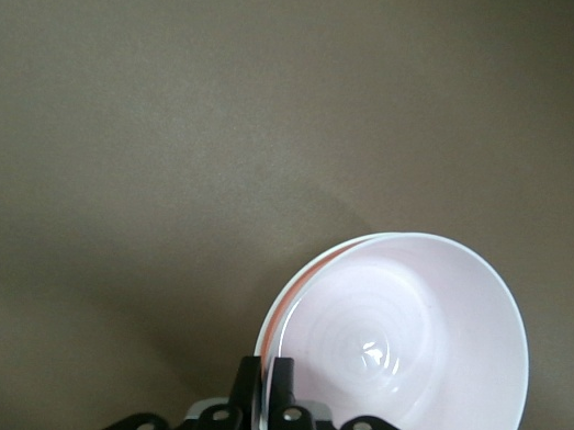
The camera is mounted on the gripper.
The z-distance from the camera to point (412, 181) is 22.1 cm.
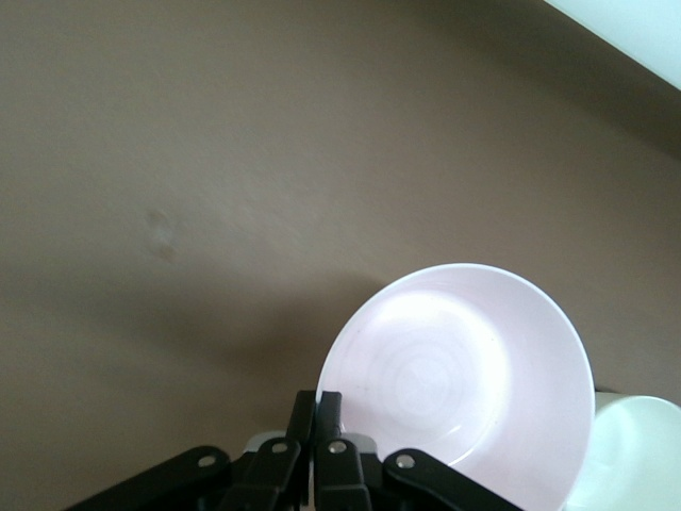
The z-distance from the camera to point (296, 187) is 27.3 cm.
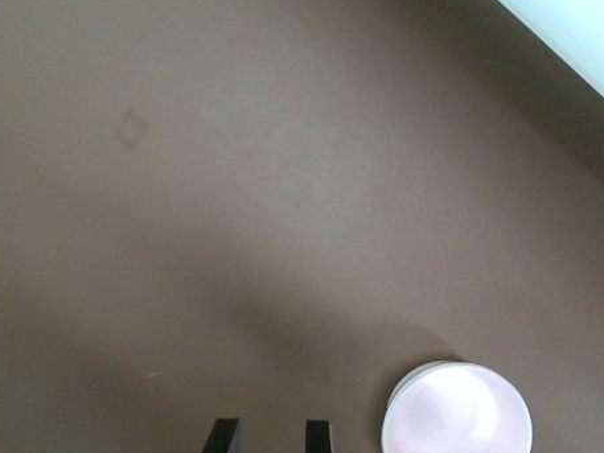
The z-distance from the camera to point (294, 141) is 43.6 cm.
